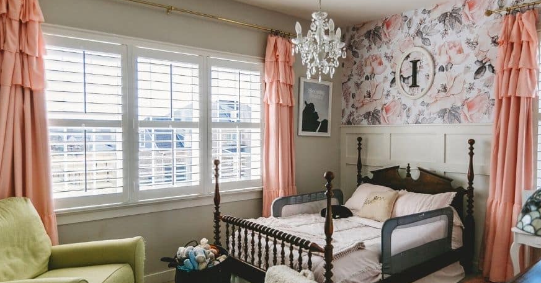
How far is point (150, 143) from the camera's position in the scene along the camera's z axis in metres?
3.48

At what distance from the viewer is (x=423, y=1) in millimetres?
3839

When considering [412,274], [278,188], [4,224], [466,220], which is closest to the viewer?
[4,224]

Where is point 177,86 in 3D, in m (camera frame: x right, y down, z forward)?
(-0.84, -0.50, 3.62)

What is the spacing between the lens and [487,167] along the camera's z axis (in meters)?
3.45

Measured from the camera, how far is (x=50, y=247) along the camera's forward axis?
8.62ft

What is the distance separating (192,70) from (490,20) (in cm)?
284

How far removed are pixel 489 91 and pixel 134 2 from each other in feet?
10.7

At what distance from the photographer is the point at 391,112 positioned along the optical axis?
14.2 feet

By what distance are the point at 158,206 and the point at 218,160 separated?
0.67m

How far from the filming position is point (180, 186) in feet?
11.9

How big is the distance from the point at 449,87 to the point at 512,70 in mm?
692

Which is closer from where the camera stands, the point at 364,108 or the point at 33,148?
the point at 33,148

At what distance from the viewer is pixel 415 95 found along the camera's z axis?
13.4 ft

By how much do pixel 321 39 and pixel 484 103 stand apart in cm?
190

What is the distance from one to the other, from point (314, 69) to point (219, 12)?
1.56 m

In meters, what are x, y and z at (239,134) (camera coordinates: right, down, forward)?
(-0.31, -0.06, 4.02)

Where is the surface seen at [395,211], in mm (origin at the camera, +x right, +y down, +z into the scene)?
(1224, 688, 3600)

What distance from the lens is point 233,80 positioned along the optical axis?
396 centimetres

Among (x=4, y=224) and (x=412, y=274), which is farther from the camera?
(x=412, y=274)

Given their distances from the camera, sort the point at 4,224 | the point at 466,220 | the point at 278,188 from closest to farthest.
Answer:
the point at 4,224 < the point at 466,220 < the point at 278,188

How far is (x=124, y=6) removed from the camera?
3379 millimetres

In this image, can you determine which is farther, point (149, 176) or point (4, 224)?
point (149, 176)
